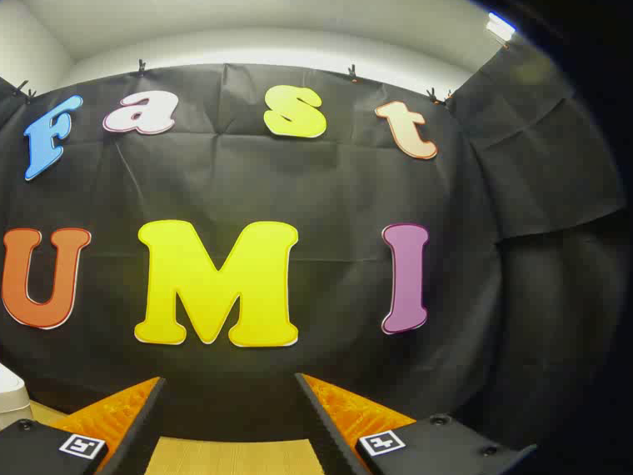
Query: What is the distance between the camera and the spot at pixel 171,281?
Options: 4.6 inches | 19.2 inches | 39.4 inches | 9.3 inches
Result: 19.2 inches
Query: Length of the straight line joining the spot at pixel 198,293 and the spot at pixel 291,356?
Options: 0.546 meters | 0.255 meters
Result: 0.255 meters
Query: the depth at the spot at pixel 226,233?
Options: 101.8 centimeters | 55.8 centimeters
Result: 55.8 centimeters
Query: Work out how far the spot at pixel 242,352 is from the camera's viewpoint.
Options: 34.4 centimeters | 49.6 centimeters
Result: 49.6 centimeters
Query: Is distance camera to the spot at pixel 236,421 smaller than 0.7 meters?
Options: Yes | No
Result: Yes
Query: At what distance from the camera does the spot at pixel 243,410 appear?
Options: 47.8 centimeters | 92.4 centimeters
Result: 47.8 centimeters
